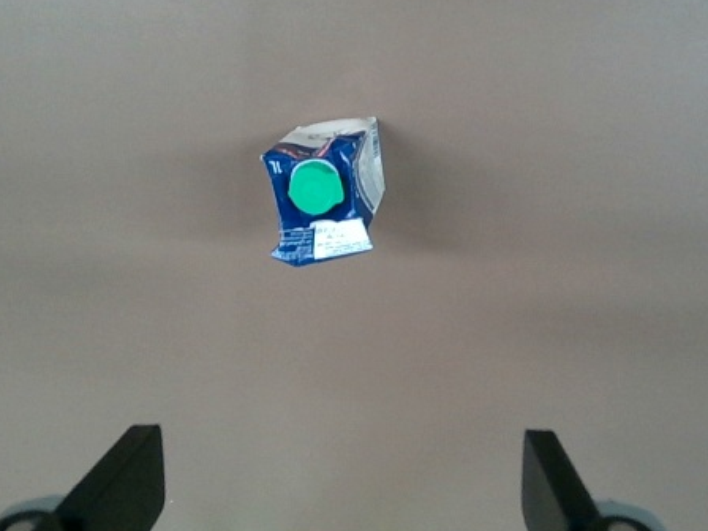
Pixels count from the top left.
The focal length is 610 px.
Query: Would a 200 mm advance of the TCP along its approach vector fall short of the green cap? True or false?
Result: True
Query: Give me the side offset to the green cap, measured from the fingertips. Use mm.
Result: Left by 35 mm
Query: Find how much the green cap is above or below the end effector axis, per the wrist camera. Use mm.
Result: Up by 53 mm
